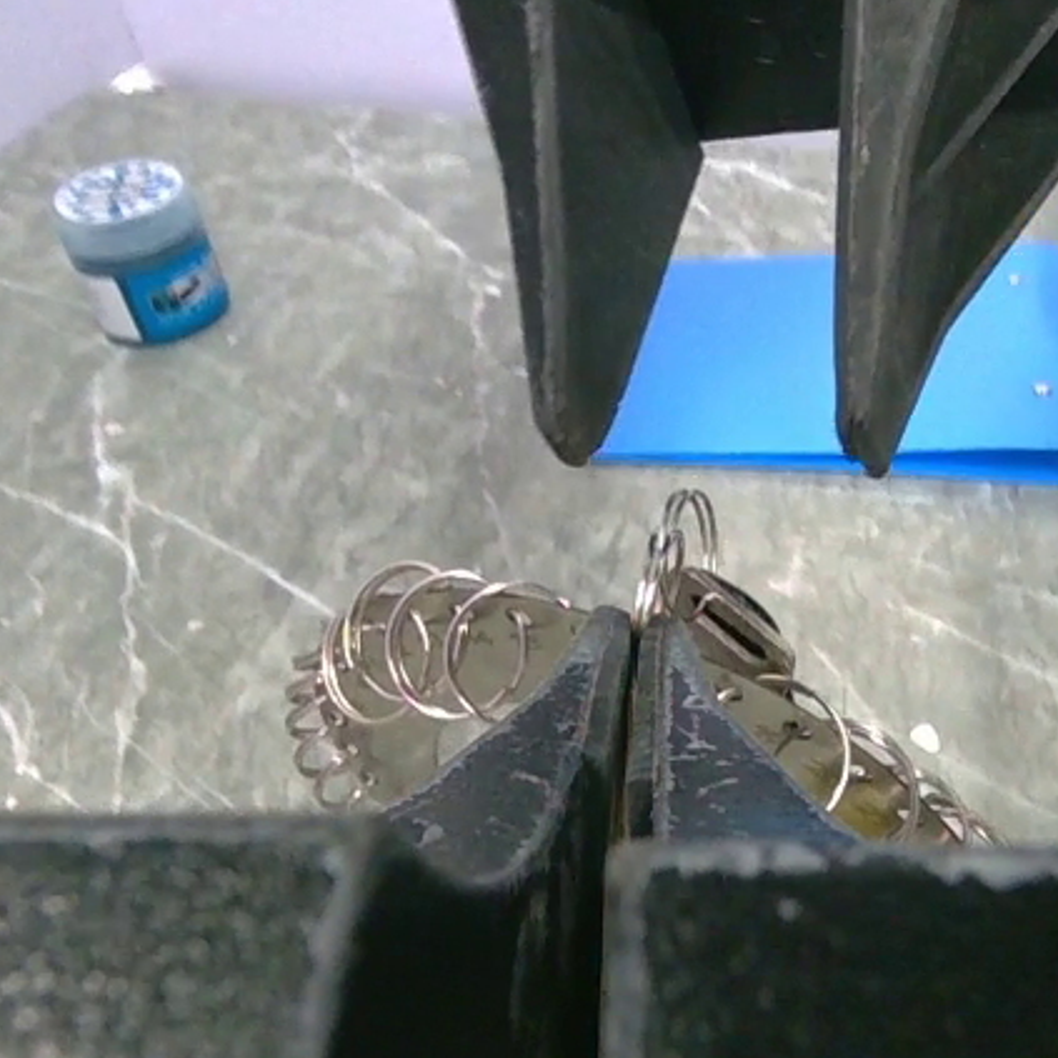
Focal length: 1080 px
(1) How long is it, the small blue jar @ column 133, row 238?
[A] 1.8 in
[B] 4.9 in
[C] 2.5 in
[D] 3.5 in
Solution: [D] 3.5 in
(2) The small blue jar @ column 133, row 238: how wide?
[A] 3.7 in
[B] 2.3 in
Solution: [B] 2.3 in
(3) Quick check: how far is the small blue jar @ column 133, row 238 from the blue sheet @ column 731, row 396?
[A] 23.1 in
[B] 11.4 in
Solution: [B] 11.4 in
